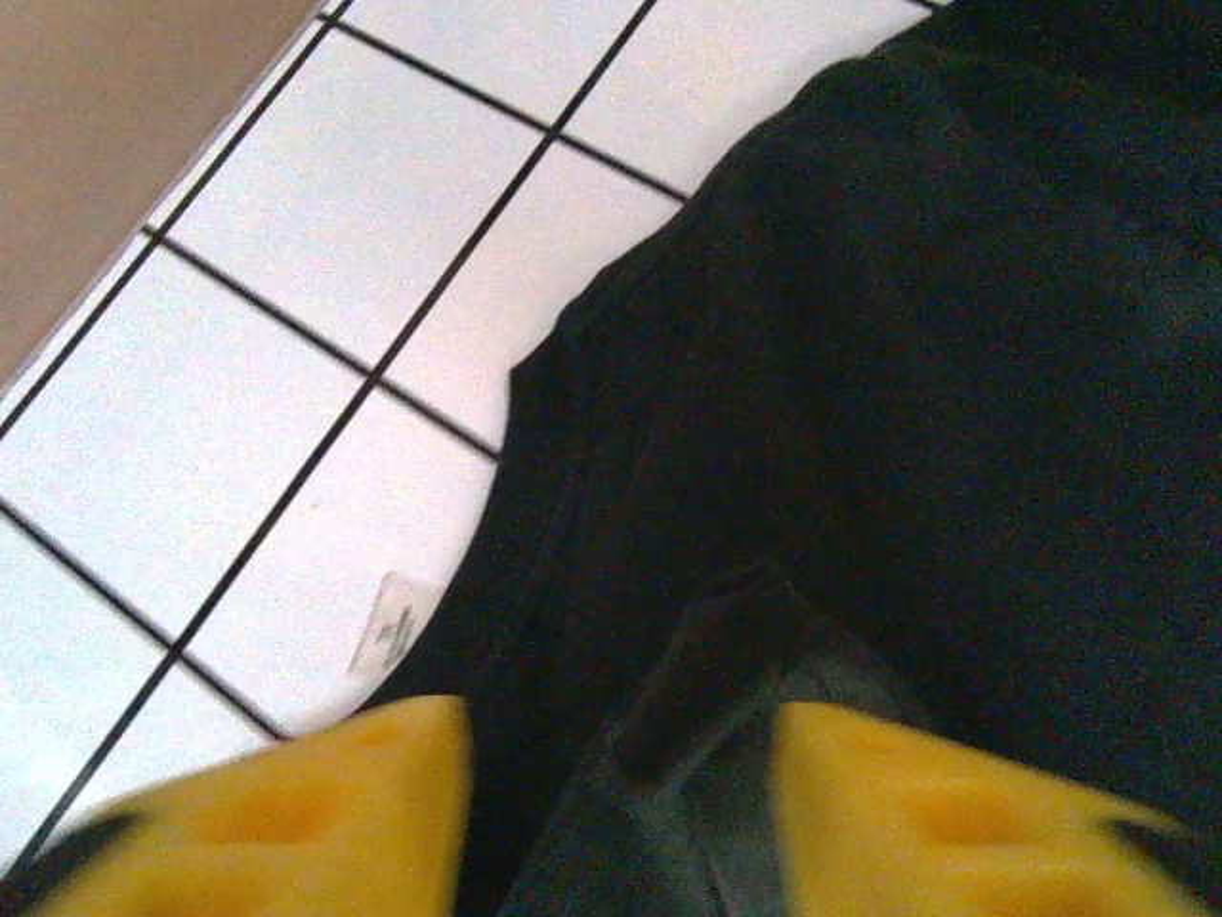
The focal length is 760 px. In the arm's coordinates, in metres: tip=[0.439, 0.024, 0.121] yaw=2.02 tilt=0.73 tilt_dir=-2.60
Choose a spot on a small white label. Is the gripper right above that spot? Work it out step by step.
Small white label: pixel (392, 623)
Where the gripper would land: (650, 701)
Gap right in the image ≈ -0.074 m
Gap up in the image ≈ 0.021 m
Image right, in the arm's axes = (cos(yaw), sin(yaw)) = (cos(2.02), sin(2.02)) = (-0.434, 0.901)
Image up, in the arm's axes = (-sin(yaw), cos(yaw)) = (-0.901, -0.434)
Move = gap right × image right + gap up × image up = -0.074 × (-0.434, 0.901) + 0.021 × (-0.901, -0.434) = (0.013, -0.076) m
Goal = tip + move = (0.439, 0.024) + (0.013, -0.076) = (0.452, -0.052) m
Distance to move = √(0.013² + (-0.076)²) = 0.077 m
Lined up (within 0.02 m)? 0.077 ≥ 0.02, so no
